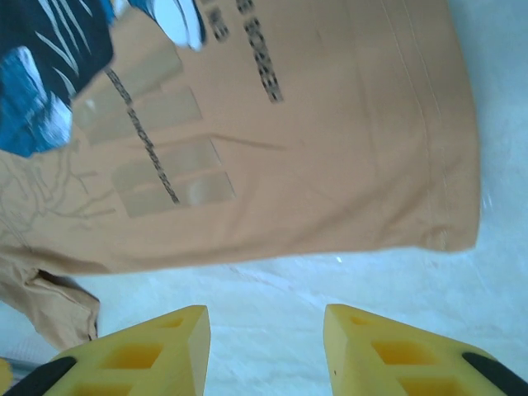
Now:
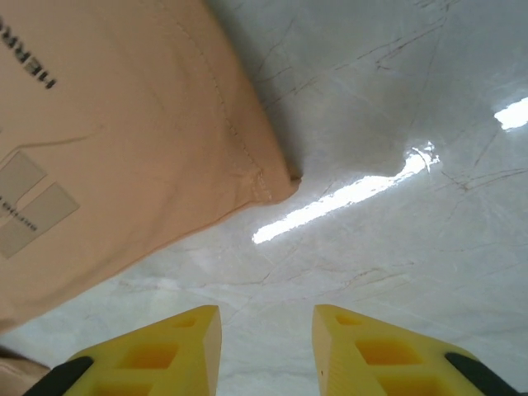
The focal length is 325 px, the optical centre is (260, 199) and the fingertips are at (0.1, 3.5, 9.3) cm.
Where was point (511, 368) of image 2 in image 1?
out of view
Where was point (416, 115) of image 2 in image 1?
out of view
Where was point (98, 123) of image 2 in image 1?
[300, 140]
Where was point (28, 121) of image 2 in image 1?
[235, 118]
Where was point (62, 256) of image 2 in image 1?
[188, 231]
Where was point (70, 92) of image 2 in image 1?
[291, 110]
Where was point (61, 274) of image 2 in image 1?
[177, 245]
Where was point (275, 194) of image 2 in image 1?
[449, 245]
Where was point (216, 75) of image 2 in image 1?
[446, 135]
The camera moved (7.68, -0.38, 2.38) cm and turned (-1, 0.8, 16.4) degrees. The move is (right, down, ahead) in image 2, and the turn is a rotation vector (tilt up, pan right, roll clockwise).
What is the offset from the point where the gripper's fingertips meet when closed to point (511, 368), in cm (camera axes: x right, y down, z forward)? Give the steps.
In image 1: out of view, so can't triangulate
Depth by eye ~ 15.1 cm
Right of the camera = (x - centre x) * depth / focal length = (511 - 260) * 15.1 / 325 = 11.7 cm
Down from the camera = (y - centre y) * depth / focal length = (368 - 199) * 15.1 / 325 = 7.9 cm
Offset = (right, down, depth) - fingertips = (11.7, 7.9, 15.1) - (0.1, 3.5, 9.3) = (11.6, 4.4, 5.8) cm
Between the fingers? no
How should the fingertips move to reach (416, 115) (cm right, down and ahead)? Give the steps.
In image 1: out of view, so can't triangulate
Depth by eye ~ 10.2 cm
Right of the camera = (x - centre x) * depth / focal length = (416 - 260) * 10.2 / 325 = 4.9 cm
Down from the camera = (y - centre y) * depth / focal length = (115 - 199) * 10.2 / 325 = -2.6 cm
Offset = (right, down, depth) - fingertips = (4.9, -2.6, 10.2) - (0.1, 3.5, 9.3) = (4.8, -6.1, 0.9) cm
Between the fingers? no
